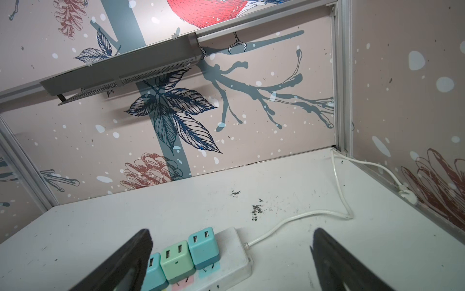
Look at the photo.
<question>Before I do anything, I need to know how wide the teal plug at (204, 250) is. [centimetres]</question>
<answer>About 4.1 centimetres.</answer>
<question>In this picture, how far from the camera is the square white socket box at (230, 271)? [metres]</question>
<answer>About 0.245 metres.</answer>
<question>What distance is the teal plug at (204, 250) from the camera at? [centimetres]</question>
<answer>About 24.8 centimetres.</answer>
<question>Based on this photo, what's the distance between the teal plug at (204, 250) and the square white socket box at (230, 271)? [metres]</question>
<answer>About 0.049 metres.</answer>
